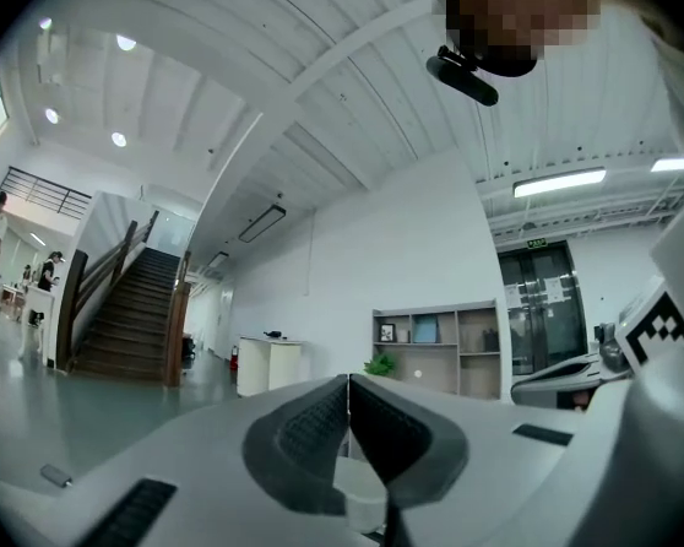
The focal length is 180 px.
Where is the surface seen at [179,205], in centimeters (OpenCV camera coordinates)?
(-526.8, -227.7, 473.6)

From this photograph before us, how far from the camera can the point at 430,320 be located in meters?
1.164

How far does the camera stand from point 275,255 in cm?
300.7

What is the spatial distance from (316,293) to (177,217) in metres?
6.074

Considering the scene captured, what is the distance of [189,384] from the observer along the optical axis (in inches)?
68.28

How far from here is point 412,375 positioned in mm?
1160

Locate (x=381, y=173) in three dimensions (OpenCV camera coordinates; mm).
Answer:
(434, -1106, 1888)

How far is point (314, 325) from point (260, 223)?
4.935ft

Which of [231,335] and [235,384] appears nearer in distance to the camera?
[235,384]

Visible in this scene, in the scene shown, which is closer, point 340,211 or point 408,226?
point 408,226

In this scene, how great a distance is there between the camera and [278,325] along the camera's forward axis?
7.892ft

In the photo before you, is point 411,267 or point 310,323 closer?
point 411,267

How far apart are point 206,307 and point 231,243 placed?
3.462 meters

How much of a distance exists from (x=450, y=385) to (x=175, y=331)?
106.74 inches

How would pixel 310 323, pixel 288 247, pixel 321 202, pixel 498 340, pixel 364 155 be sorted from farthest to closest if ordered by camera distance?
pixel 288 247 > pixel 321 202 > pixel 310 323 > pixel 364 155 > pixel 498 340

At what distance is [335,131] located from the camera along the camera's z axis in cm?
145.3

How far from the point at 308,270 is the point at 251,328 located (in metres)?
1.655

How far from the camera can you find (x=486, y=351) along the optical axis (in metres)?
0.870

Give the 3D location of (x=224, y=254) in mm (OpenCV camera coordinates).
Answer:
(-2375, -405, 3405)

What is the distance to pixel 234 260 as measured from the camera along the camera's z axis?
429.7 cm

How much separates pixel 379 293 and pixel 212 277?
18.414ft

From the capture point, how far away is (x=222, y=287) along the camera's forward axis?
189.94 inches

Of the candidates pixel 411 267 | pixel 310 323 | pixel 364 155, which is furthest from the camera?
pixel 310 323
